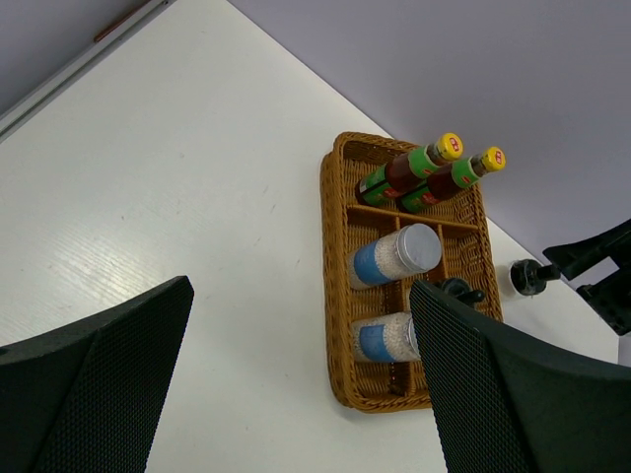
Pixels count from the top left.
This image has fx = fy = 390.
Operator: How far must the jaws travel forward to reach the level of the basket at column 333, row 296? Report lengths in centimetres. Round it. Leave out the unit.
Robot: 19
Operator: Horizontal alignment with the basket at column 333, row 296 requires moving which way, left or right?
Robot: right
